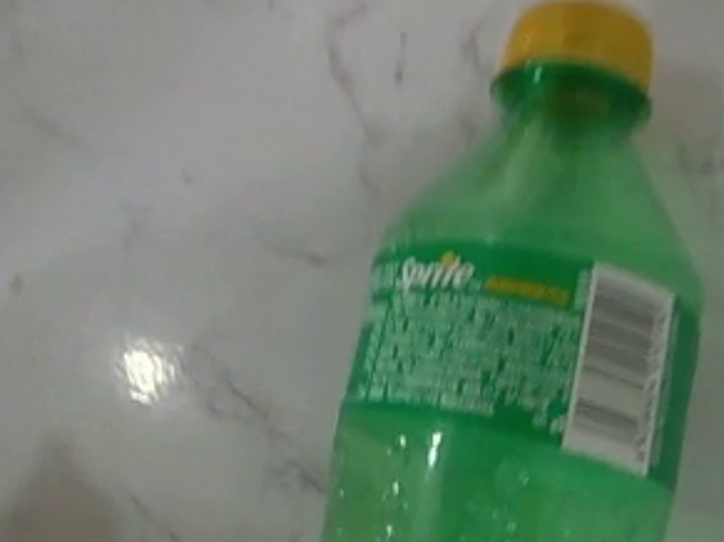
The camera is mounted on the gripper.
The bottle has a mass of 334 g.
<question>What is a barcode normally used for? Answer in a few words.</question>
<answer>Scanning to identify a product</answer>
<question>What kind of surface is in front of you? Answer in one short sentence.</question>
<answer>It is a glossy white surface with grey marble-like veins.</answer>
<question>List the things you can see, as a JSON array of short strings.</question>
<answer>["green Sprite bottle with a yellow cap", "white marble-patterned surface"]</answer>
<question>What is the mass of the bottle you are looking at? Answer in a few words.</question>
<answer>334 g</answer>
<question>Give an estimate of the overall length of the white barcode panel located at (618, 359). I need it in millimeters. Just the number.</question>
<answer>31</answer>
